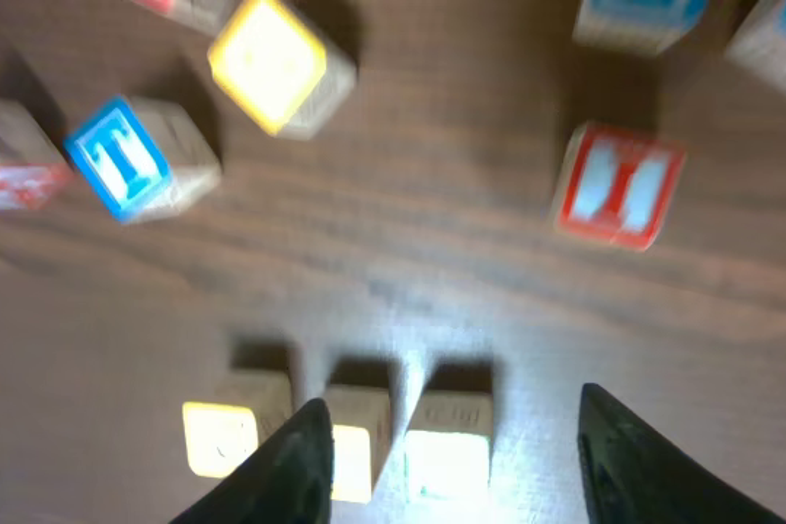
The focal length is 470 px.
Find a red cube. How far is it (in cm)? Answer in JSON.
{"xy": [617, 182], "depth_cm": 13.9}
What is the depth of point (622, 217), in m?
0.141
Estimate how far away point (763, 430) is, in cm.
17.8
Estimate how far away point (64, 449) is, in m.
0.232
